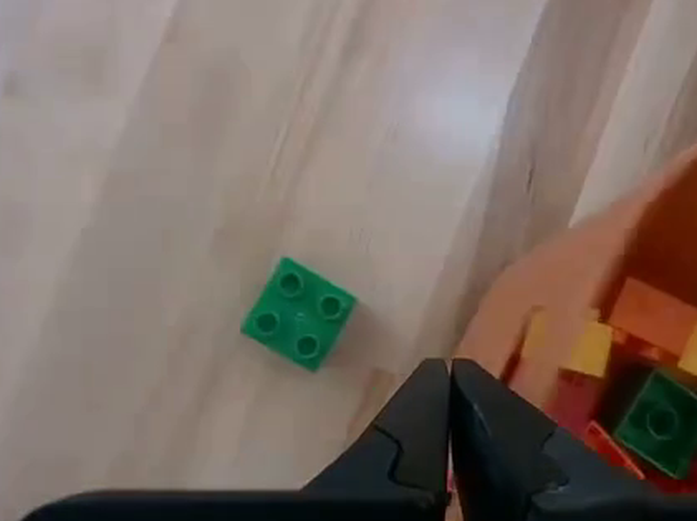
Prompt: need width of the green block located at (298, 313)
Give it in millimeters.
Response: 32 millimeters

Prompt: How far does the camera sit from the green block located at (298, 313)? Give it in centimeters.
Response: 19.4 centimeters

